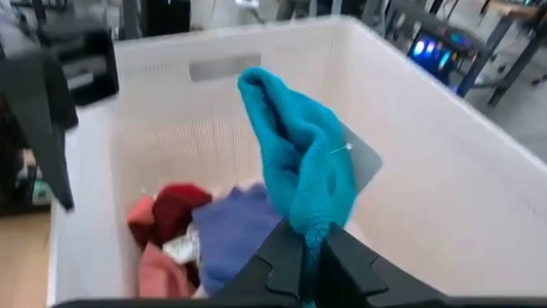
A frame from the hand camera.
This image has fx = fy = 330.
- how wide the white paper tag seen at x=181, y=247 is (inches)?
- Looks like 0.9 inches.
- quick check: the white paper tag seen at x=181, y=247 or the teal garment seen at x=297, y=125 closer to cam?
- That would be the teal garment.
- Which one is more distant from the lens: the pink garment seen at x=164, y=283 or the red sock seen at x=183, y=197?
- The red sock is further away.
